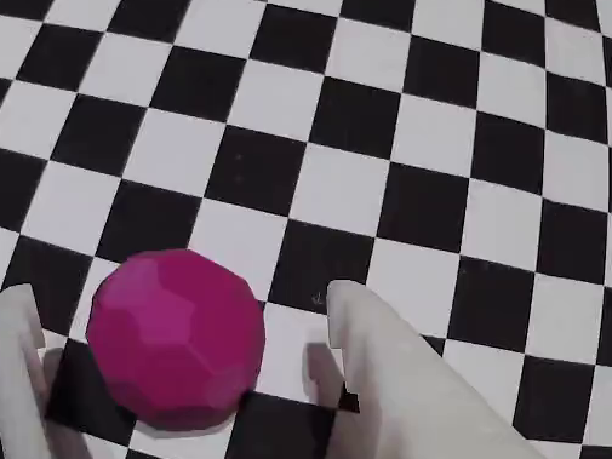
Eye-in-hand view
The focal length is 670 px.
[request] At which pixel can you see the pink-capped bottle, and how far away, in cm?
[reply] Not found
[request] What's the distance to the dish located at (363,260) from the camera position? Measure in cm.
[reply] No dish in view
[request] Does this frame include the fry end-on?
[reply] No
